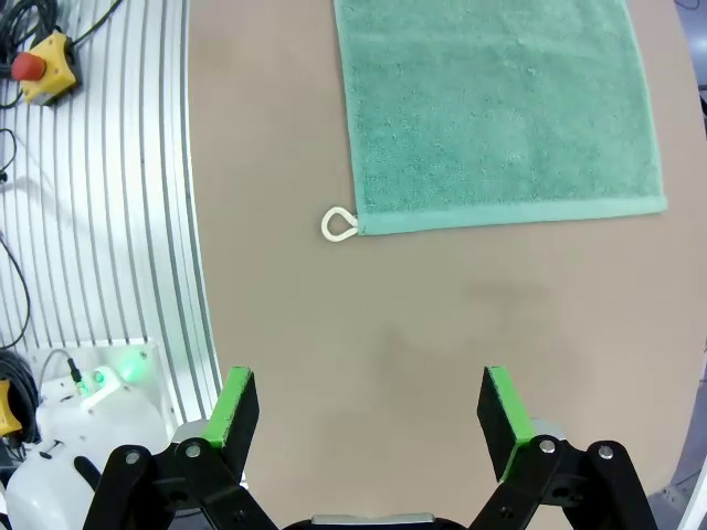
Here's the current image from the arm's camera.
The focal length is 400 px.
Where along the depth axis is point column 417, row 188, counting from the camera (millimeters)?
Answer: approx. 334 mm
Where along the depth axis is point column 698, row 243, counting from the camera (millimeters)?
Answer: approx. 364 mm
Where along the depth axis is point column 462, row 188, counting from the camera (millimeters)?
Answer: approx. 336 mm
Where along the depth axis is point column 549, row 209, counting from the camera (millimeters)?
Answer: approx. 344 mm
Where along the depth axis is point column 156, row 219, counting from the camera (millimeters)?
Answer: approx. 453 mm
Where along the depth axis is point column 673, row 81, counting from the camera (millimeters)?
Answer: approx. 334 mm
